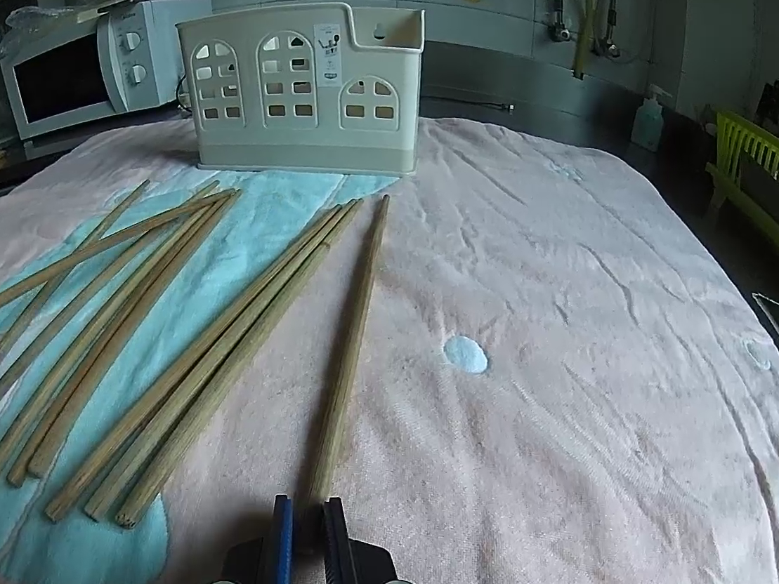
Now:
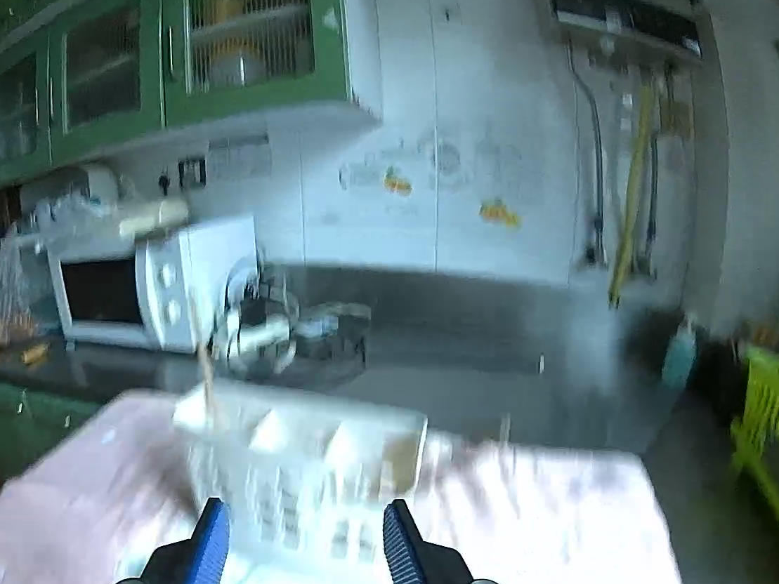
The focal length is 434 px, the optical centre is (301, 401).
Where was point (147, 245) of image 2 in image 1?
[110, 17]
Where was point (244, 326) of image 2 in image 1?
hidden
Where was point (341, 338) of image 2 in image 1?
hidden
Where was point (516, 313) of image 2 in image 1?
[481, 74]
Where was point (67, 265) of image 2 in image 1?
[21, 66]
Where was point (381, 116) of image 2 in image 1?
out of view
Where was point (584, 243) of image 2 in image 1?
[544, 20]
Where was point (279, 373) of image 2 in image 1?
hidden
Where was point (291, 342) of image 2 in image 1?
hidden
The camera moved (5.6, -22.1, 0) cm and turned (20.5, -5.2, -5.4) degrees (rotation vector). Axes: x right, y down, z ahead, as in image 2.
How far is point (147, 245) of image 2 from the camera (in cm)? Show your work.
In image 1: (110, 17)
Lens distortion: too large to triangulate
Depth by eye ≈ 76.2 cm
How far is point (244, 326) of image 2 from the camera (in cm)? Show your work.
In image 1: hidden, so can't triangulate
Depth by eye ≈ 87.5 cm
